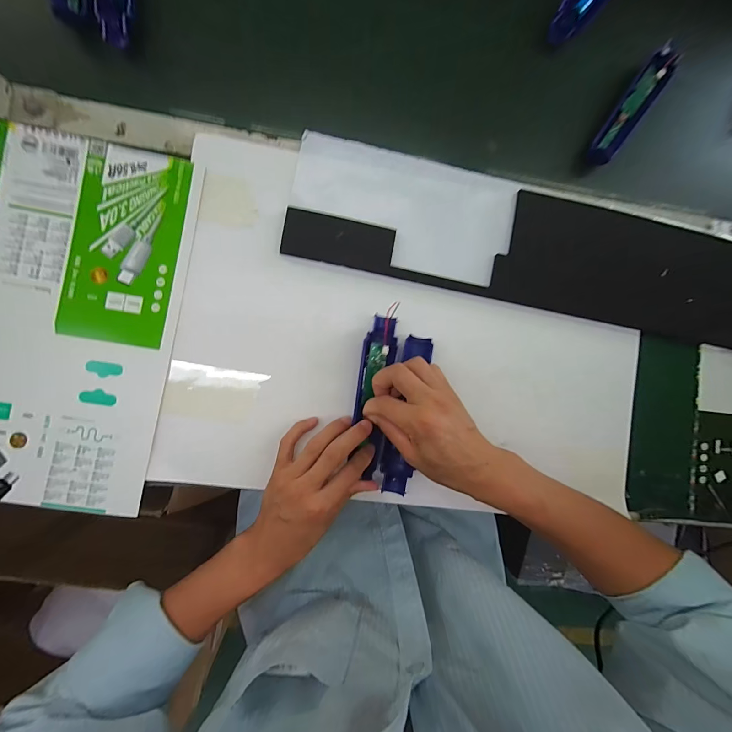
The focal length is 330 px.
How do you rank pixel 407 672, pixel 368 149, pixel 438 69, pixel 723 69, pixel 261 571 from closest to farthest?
1. pixel 407 672
2. pixel 261 571
3. pixel 368 149
4. pixel 438 69
5. pixel 723 69

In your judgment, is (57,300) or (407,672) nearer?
(407,672)

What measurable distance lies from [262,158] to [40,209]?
0.752ft

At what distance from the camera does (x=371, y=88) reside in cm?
46.0

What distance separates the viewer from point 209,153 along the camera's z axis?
1.187 feet

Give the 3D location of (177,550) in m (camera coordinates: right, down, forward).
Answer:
(-0.352, 0.345, 0.625)

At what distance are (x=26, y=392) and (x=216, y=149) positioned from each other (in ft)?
1.033

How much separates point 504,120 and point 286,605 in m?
0.710

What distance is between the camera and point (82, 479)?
32.6cm

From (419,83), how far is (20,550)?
92.9 cm

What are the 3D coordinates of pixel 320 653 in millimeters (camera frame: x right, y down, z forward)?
(-36, 229, 267)

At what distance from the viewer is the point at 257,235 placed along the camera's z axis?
36.3cm

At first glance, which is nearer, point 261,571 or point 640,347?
point 261,571

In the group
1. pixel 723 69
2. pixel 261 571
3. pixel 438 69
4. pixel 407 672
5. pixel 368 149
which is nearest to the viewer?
pixel 407 672

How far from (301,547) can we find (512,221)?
42.0cm

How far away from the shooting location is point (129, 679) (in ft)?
0.885

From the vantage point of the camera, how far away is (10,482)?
12.70 inches

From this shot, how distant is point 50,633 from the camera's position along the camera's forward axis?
2.490ft

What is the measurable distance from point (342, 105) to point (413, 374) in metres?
0.415

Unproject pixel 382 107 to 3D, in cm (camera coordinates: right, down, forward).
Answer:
(2.3, -35.8, 46.4)

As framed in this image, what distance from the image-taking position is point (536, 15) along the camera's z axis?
1.414 feet

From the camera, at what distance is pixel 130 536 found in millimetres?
587

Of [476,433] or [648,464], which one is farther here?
[648,464]
